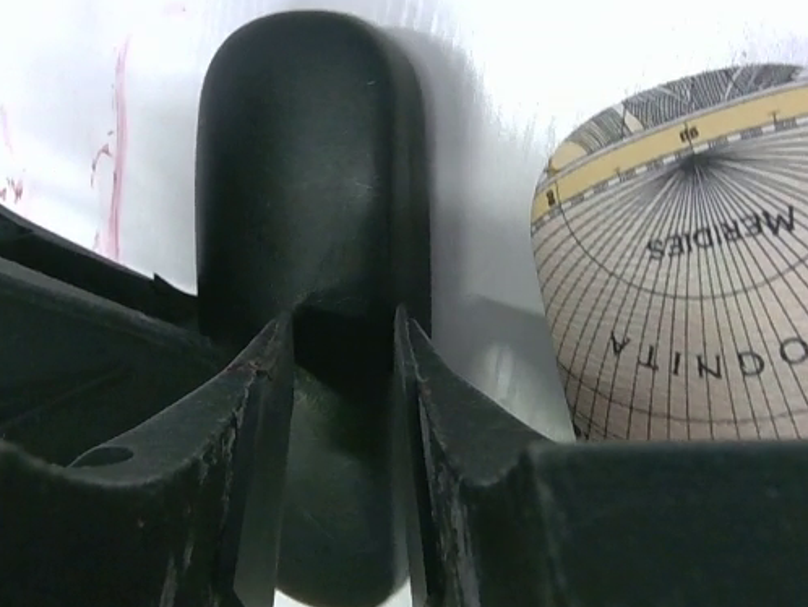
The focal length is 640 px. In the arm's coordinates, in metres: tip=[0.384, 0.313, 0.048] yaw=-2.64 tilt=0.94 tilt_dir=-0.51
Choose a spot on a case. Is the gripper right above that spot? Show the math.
Case: at (312, 164)
Spot straight below the gripper: (345, 332)
Error right in the image: about -0.008 m
Error up in the image: about 0.039 m
Image right, in the arm's axes = (cos(yaw), sin(yaw)) = (cos(-2.64), sin(-2.64)) = (-0.877, -0.481)
Image up, in the arm's axes = (-sin(yaw), cos(yaw)) = (0.481, -0.877)
Move = error right * image right + error up * image up = -0.008 * (-0.877, -0.481) + 0.039 * (0.481, -0.877) = (0.026, -0.030) m
Target = tip + move = (0.384, 0.313) + (0.026, -0.030) = (0.410, 0.283) m
Distance to move = sqrt(0.026^2 + (-0.030)^2) = 0.040 m
Lined up (within 0.02 m)? 0.040 >= 0.02, so no
